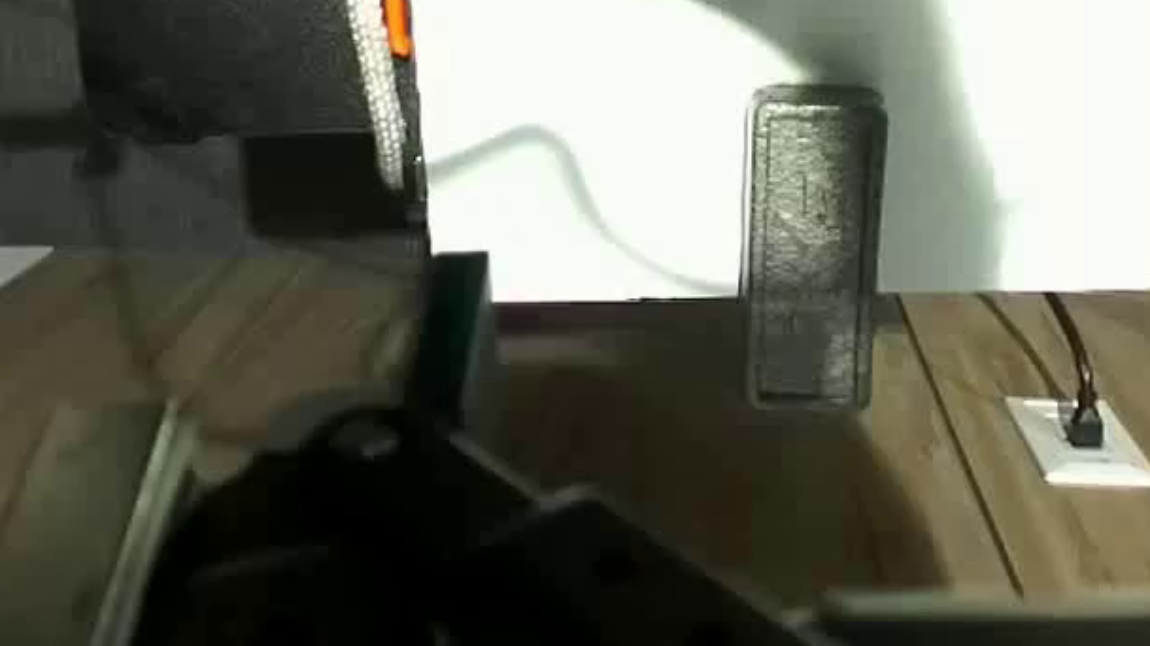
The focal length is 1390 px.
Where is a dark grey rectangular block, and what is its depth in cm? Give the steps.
Location: (814, 250)
Opposite edges: (804, 407), (819, 85)
Apparent span = sqrt((819 - 804)^2 + (407 - 85)^2) = 322 px
Physical span ≈ 13.2 cm
Depth = focal length * physical span / apparent span = 1390 * 13.2 / 322 = 57.0 cm
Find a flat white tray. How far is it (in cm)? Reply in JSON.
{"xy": [642, 61], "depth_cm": 54.7}
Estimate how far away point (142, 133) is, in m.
0.62
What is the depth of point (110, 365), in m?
1.27
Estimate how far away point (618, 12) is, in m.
0.54
